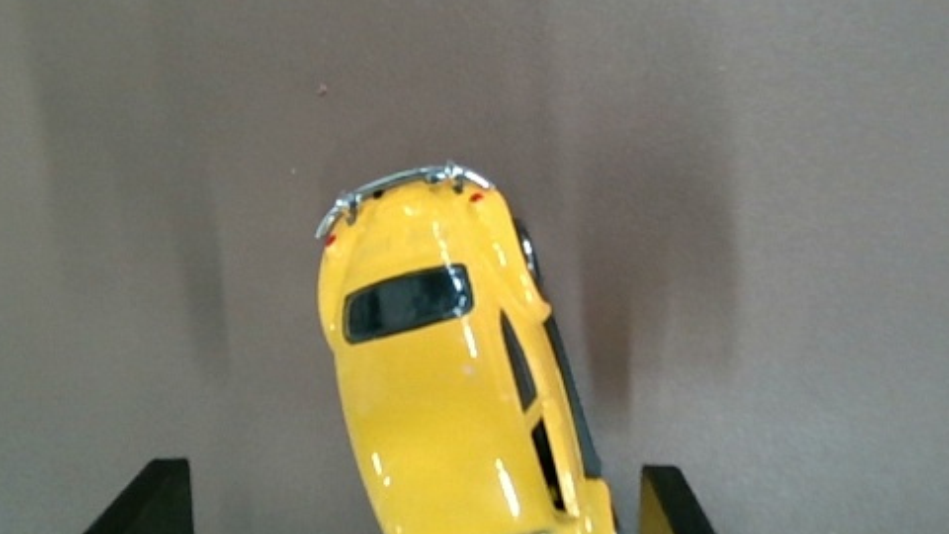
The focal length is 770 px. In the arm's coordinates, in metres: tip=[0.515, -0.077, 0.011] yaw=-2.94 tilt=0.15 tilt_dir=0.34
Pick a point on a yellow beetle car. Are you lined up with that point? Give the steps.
Yellow beetle car: at (475, 455)
Spot straight below the gripper: (422, 481)
Offset right in the image ~ 0.013 m
Offset up in the image ~ 0.014 m
Image right, in the arm's axes = (cos(yaw), sin(yaw)) = (cos(-2.94), sin(-2.94)) = (-0.980, -0.200)
Image up, in the arm's axes = (-sin(yaw), cos(yaw)) = (0.200, -0.980)
Move = offset right * image right + offset up * image up = 0.013 * (-0.980, -0.200) + 0.014 * (0.200, -0.980) = (-0.010, -0.016) m
New position = tip + move = (0.515, -0.077) + (-0.010, -0.016) = (0.505, -0.093) m
Length of the move = sqrt((-0.010)**2 + (-0.016)**2) = 0.019 m
Lined up (within 0.02 m)? 0.019 < 0.02, so yes
